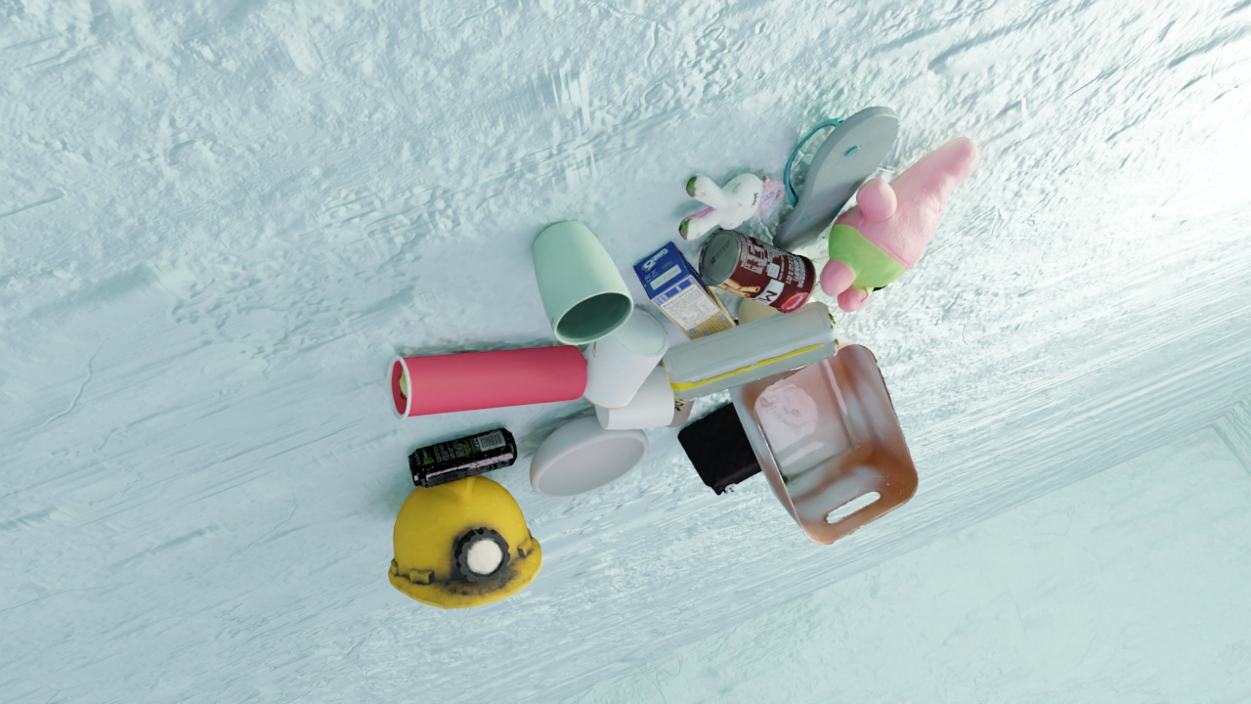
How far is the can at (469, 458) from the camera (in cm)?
117.8
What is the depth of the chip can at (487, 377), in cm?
102.8
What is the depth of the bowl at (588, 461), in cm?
127.8
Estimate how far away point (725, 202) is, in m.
0.93
